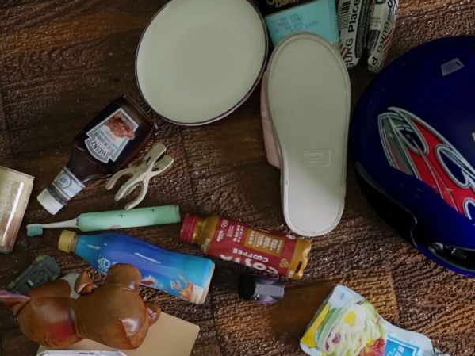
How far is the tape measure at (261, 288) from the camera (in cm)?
99.7
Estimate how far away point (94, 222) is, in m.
1.03
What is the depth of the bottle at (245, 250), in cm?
100.0
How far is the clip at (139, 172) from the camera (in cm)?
103.2
